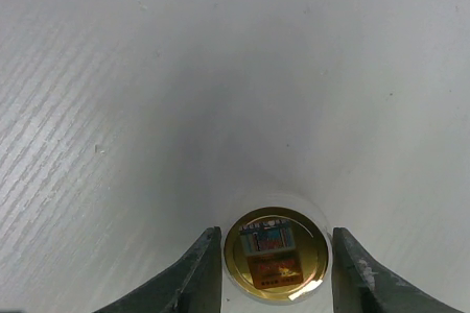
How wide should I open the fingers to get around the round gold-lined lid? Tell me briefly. Approximately 3.5 centimeters.
